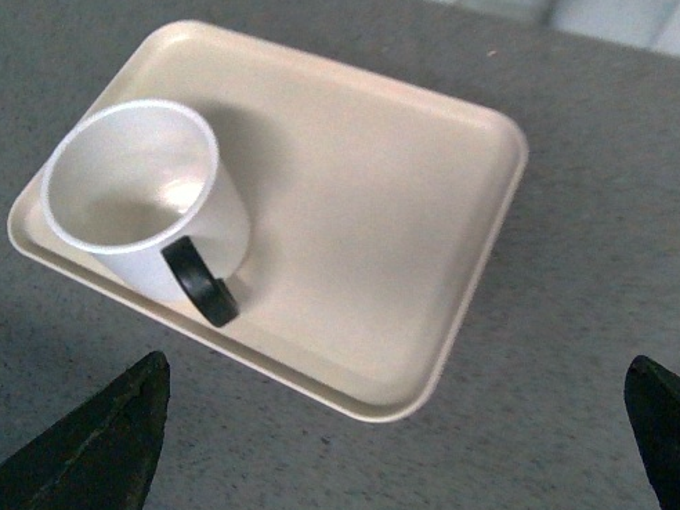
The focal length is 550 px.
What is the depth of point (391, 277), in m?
0.338
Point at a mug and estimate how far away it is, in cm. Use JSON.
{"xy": [138, 192], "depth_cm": 35.8}
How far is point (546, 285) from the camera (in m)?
0.328
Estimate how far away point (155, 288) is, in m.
0.311
